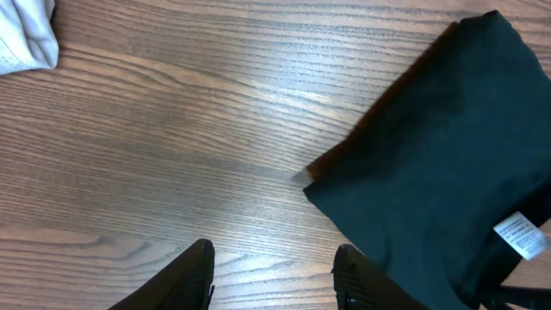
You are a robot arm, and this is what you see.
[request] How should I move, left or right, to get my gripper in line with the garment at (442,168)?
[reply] Hmm, right.
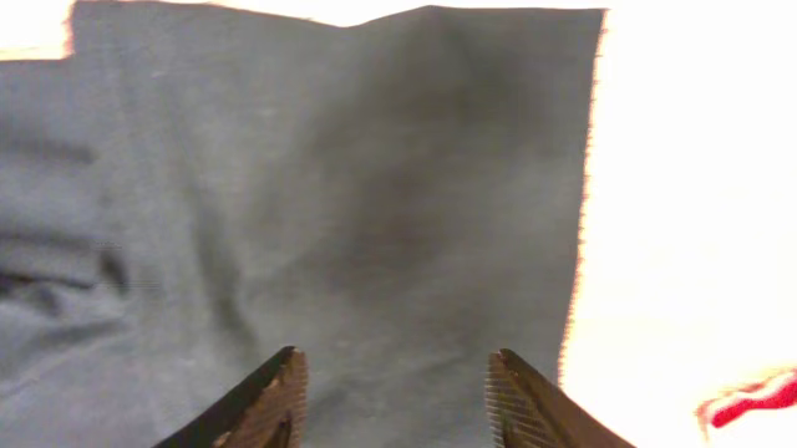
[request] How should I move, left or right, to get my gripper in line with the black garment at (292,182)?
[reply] Hmm, left.
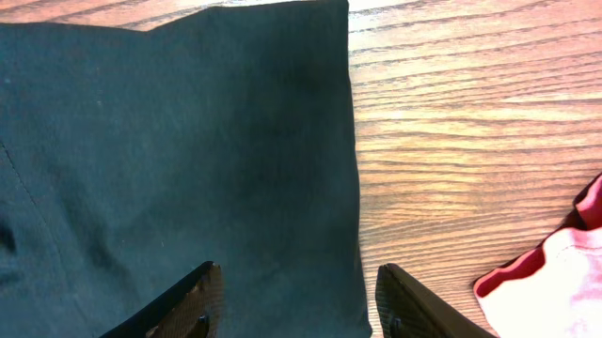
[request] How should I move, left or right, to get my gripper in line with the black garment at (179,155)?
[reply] Hmm, left.
